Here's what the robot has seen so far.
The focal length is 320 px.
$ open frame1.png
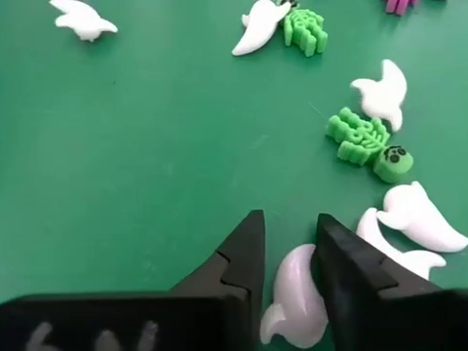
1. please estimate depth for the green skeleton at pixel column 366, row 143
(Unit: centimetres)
Roughly 11.0 cm
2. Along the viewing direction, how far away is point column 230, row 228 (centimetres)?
Roughly 11.0 cm
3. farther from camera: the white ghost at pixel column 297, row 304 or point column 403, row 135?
Point column 403, row 135
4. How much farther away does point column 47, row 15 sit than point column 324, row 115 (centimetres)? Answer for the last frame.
Roughly 2.9 cm
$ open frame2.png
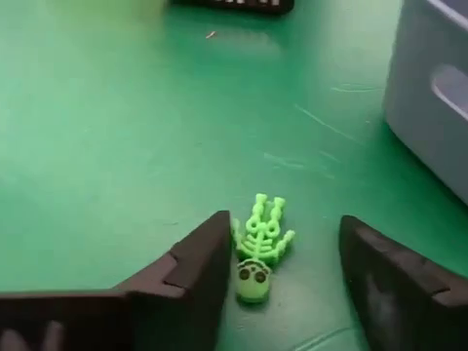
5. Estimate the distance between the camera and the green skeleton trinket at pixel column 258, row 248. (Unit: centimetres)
Roughly 9.7 cm
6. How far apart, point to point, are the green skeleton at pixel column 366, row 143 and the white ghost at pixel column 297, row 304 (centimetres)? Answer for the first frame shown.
Roughly 6.0 cm
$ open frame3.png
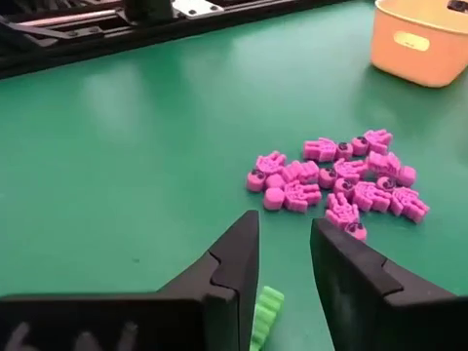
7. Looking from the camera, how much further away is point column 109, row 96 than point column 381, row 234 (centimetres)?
Roughly 11.6 cm
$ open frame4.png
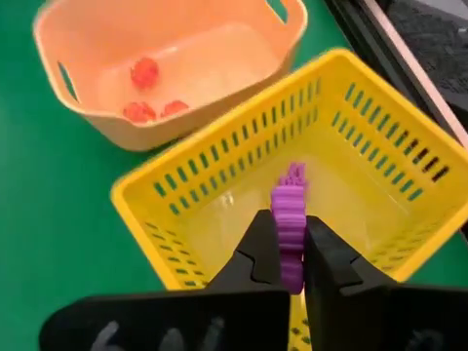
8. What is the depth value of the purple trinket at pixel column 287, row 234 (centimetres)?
Roughly 9.6 cm
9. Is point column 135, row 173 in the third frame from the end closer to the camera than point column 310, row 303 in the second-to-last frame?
Yes
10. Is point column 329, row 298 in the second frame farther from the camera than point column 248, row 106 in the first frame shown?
No
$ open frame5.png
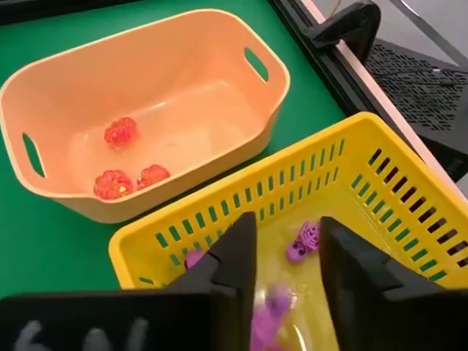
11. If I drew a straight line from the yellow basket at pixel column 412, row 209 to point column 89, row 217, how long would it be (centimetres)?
Roughly 18.8 cm
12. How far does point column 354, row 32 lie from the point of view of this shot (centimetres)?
Roughly 28.3 cm
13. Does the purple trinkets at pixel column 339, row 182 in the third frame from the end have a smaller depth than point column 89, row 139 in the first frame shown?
No
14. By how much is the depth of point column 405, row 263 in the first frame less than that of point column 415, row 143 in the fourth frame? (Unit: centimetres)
7.7 cm
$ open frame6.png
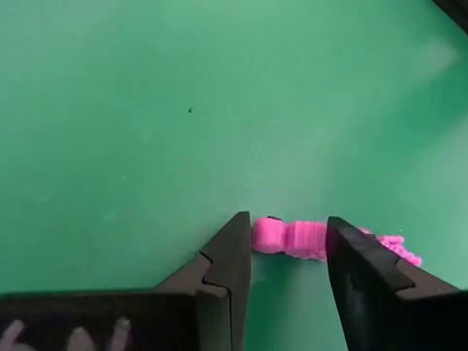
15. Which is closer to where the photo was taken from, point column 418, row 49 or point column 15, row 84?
Point column 15, row 84
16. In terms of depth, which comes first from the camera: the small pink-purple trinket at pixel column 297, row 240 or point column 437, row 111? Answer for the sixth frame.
The small pink-purple trinket at pixel column 297, row 240
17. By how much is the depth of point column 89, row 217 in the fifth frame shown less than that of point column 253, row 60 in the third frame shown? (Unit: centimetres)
15.5 cm
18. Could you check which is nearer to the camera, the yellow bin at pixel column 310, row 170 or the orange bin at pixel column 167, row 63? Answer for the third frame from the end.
The yellow bin
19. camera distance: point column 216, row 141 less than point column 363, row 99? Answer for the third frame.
Yes
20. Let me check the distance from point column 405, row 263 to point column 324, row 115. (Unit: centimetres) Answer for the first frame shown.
Roughly 6.2 cm
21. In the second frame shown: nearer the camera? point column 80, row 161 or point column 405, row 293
Point column 405, row 293
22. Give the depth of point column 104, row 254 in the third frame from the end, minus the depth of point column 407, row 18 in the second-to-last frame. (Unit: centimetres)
-147.0 cm
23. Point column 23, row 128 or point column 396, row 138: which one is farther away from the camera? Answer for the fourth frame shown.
Point column 23, row 128
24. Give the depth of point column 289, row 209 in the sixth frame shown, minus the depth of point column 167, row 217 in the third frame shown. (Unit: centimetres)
-6.6 cm
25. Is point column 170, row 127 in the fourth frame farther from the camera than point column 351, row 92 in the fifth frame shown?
No
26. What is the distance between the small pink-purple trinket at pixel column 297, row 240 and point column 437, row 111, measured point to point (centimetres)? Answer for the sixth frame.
Roughly 16.1 cm
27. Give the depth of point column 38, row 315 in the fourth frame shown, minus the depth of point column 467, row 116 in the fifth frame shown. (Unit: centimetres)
-40.7 cm
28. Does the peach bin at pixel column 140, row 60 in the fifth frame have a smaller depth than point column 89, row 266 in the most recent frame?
No
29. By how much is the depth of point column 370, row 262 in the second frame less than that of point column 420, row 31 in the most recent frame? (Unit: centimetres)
15.7 cm
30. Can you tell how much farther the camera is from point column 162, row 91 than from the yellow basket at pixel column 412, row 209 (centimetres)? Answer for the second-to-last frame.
Roughly 8.3 cm
